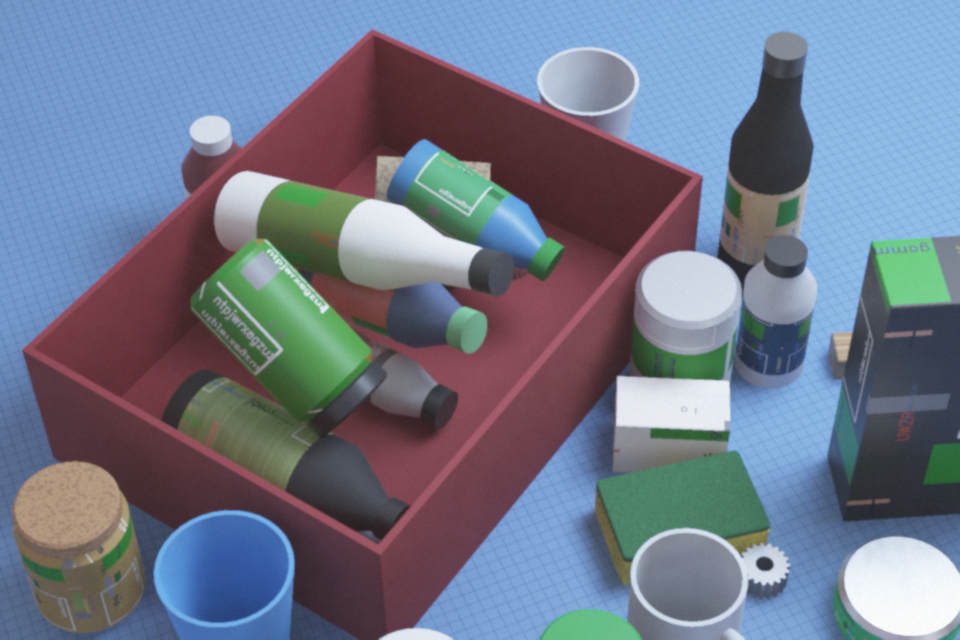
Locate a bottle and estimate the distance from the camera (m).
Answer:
[283,451], 1.290 m

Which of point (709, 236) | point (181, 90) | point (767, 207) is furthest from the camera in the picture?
point (181, 90)

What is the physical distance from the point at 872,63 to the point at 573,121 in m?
0.356

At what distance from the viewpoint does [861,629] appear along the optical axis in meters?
1.251

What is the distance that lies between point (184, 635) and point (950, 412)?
0.514 meters

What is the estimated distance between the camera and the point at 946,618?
4.094ft

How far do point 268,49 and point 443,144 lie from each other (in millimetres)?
227

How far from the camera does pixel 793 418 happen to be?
1.403 meters

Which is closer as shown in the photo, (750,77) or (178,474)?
(178,474)

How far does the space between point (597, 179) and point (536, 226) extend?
0.295 ft

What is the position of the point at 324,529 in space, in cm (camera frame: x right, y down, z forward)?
(-9.8, 13.2, 120.6)

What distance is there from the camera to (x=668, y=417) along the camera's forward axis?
1.335m

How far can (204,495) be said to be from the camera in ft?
4.190

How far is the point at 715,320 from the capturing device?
1.323 meters

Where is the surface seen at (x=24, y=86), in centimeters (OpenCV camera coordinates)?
(-39.2, -20.1, 165.3)

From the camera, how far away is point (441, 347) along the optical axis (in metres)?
1.448

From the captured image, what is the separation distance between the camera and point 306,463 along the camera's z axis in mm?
1282

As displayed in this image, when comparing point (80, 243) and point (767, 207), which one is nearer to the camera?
point (767, 207)
